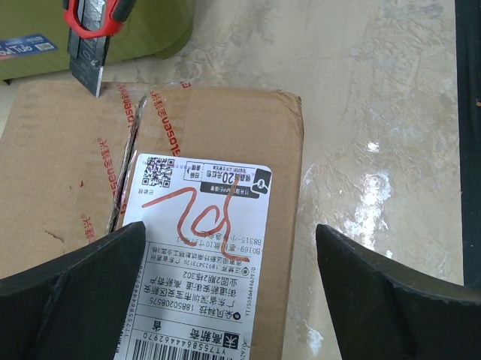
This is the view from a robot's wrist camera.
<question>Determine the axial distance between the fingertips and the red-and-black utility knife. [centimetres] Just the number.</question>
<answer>8.8</answer>
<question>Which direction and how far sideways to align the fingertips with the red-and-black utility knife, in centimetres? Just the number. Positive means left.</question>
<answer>7.2</answer>
